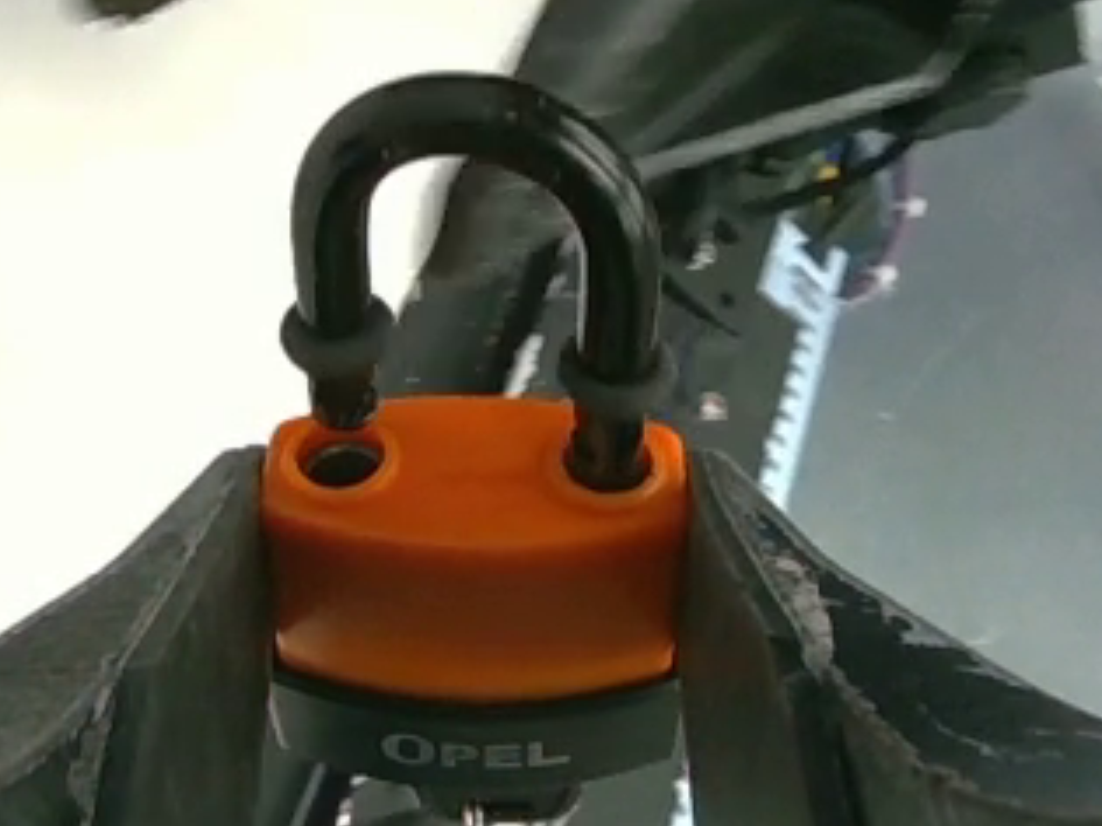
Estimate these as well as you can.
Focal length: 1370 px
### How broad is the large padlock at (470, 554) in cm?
~4.0 cm.

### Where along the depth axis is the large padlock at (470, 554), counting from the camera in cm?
~12.3 cm.

